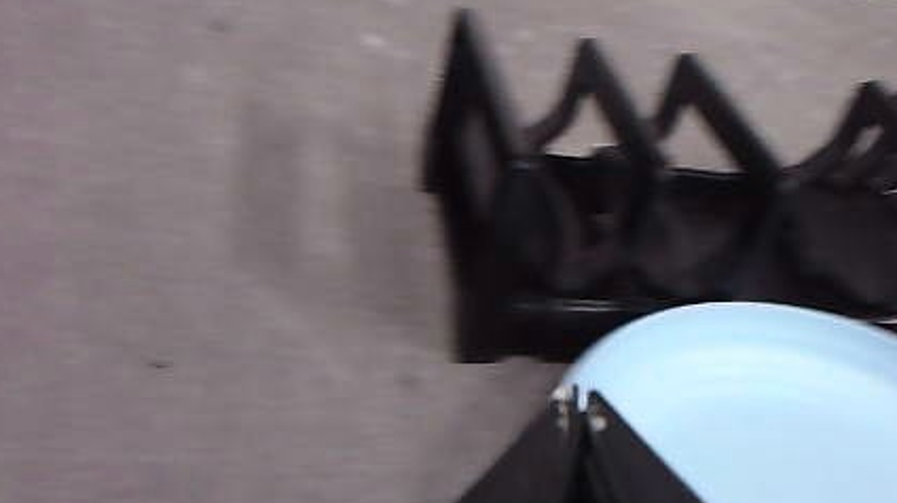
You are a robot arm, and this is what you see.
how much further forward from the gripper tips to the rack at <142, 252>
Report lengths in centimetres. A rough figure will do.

19 centimetres

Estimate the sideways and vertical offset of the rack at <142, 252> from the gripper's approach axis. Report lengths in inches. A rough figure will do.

left: 6 inches, down: 2 inches

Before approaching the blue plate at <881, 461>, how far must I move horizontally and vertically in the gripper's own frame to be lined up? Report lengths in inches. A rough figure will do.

right: 4 inches, down: 5 inches

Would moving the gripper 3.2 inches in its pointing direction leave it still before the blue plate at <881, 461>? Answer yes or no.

yes

